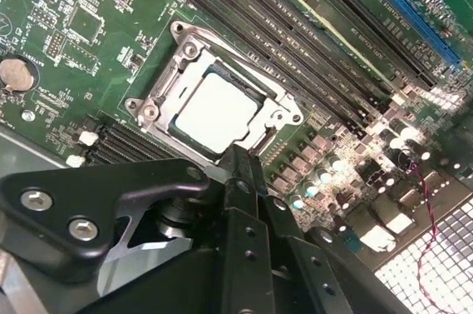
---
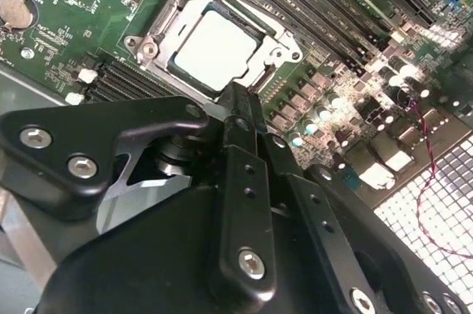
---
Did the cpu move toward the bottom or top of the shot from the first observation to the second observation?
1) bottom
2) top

2

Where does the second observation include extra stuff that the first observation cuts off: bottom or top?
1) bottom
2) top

1

